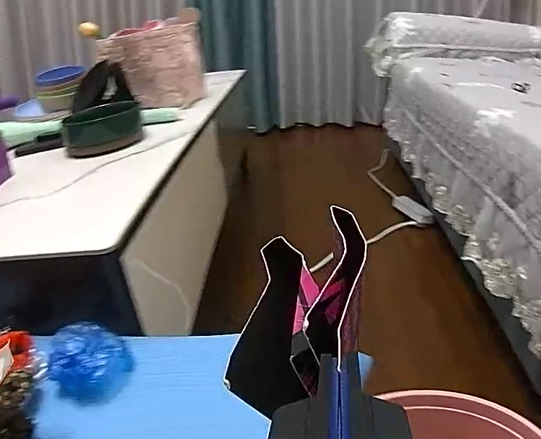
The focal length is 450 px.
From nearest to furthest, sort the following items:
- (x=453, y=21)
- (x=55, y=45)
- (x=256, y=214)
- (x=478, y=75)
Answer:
(x=478, y=75), (x=256, y=214), (x=453, y=21), (x=55, y=45)

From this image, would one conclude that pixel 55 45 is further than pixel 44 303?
Yes

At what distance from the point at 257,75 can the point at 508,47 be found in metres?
1.150

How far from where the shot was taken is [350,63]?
81.55 inches

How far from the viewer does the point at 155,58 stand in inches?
33.63

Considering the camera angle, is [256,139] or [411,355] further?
[256,139]

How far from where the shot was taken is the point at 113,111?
729mm

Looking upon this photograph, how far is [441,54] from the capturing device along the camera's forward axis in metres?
1.501

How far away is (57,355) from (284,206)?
3.596 feet

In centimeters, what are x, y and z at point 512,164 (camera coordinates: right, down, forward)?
(38.8, -9.7, 64.1)

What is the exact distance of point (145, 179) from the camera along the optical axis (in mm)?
530

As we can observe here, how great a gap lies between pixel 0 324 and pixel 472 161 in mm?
830

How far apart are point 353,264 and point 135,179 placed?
0.443 meters

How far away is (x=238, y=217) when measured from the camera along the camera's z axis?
1.362 meters

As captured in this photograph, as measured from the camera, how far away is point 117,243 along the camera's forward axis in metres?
0.393

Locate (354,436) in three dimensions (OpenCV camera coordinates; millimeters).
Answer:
(16, 45, 82)

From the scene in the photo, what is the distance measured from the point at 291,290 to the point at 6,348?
0.209m

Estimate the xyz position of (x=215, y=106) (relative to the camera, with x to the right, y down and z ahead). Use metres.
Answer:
(-0.120, -0.238, 0.910)

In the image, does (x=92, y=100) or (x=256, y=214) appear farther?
(x=256, y=214)

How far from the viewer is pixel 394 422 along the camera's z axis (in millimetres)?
86

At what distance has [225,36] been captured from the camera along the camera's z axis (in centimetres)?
199.7

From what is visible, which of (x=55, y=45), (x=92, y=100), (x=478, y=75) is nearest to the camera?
(x=92, y=100)

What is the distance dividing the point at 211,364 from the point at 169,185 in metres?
0.270
